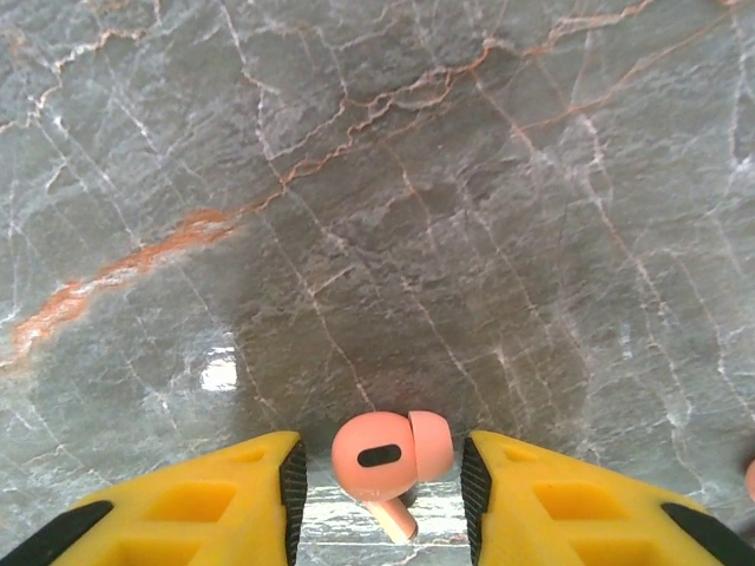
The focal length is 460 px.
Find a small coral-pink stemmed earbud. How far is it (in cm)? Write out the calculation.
Location: (383, 453)
Edges: (337, 436), (420, 480)
Span in the image = sqrt((420 - 337)^2 + (480 - 436)^2) = 94 px
True span ≈ 1.7 cm
Depth = focal length * true span / span in the image = 460 * 1.7 / 94 = 8.3 cm
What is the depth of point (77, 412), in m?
0.10
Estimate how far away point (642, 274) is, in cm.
7.7
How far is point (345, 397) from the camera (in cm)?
9.0
